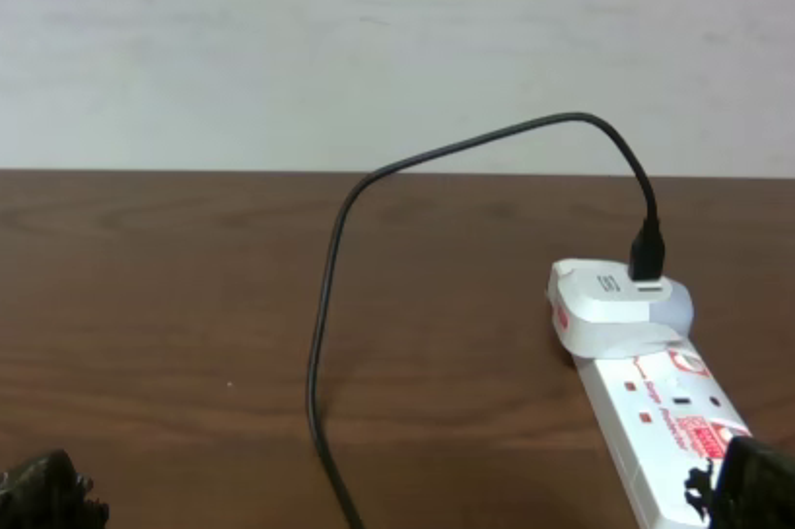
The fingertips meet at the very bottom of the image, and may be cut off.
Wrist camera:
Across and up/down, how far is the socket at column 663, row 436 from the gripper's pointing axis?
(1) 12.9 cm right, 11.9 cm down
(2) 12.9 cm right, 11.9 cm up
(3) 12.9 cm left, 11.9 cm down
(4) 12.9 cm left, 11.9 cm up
1
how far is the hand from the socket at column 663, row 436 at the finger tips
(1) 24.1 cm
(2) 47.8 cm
1
